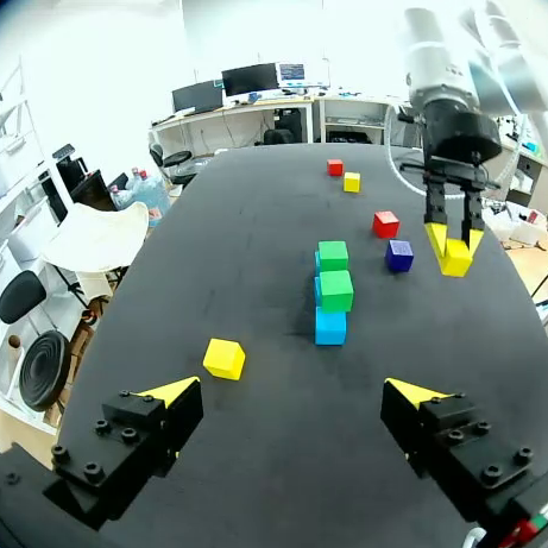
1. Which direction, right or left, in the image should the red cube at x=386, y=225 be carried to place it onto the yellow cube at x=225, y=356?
left
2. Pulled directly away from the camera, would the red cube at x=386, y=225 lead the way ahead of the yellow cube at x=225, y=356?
yes
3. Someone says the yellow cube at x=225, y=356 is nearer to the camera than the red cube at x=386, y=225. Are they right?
yes
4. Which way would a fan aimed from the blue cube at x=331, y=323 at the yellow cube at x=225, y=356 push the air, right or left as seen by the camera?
left
